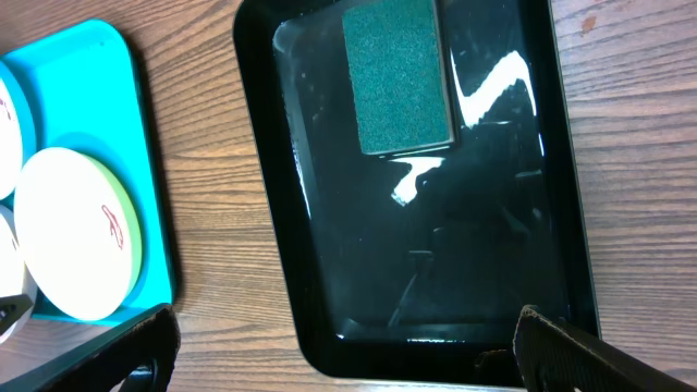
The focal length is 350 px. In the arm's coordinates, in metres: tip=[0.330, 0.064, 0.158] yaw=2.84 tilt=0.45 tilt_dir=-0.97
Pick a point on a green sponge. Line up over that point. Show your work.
Green sponge: pixel (390, 31)
Going straight down, the gripper lands at: (429, 209)
Offset right in the image ≈ -0.023 m
Offset up in the image ≈ 0.113 m
Image right, in the arm's axes = (cos(yaw), sin(yaw)) = (cos(2.84), sin(2.84)) = (-0.955, 0.297)
Image up, in the arm's axes = (-sin(yaw), cos(yaw)) = (-0.297, -0.955)
Move = offset right × image right + offset up × image up = -0.023 × (-0.955, 0.297) + 0.113 × (-0.297, -0.955) = (-0.012, -0.115) m
Goal = tip + move = (0.330, 0.064) + (-0.012, -0.115) = (0.318, -0.051) m
Distance to move = √((-0.012)² + (-0.115)²) = 0.116 m
Already lined up (within 0.02 m)? 0.116 ≥ 0.02, so no
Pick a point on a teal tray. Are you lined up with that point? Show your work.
Teal tray: pixel (73, 69)
Going straight down, the gripper lands at: (429, 209)
Offset right in the image ≈ -0.367 m
Offset up in the image ≈ 0.122 m
Image right, in the arm's axes = (cos(yaw), sin(yaw)) = (cos(2.84), sin(2.84)) = (-0.955, 0.297)
Image up, in the arm's axes = (-sin(yaw), cos(yaw)) = (-0.297, -0.955)
Move = offset right × image right + offset up × image up = -0.367 × (-0.955, 0.297) + 0.122 × (-0.297, -0.955) = (0.314, -0.226) m
Goal = tip + move = (0.330, 0.064) + (0.314, -0.226) = (0.644, -0.162) m
Distance to move = √(0.314² + (-0.226)²) = 0.387 m
Lined up (within 0.02 m)? 0.387 ≥ 0.02, so no
